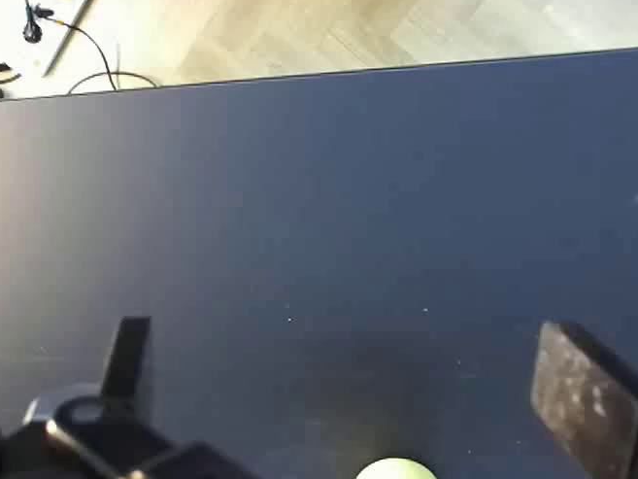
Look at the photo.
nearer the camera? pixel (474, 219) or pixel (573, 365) Pixel (573, 365)
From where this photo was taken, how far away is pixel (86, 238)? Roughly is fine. Around 62 centimeters
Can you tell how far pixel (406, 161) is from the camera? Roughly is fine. Around 62 centimeters
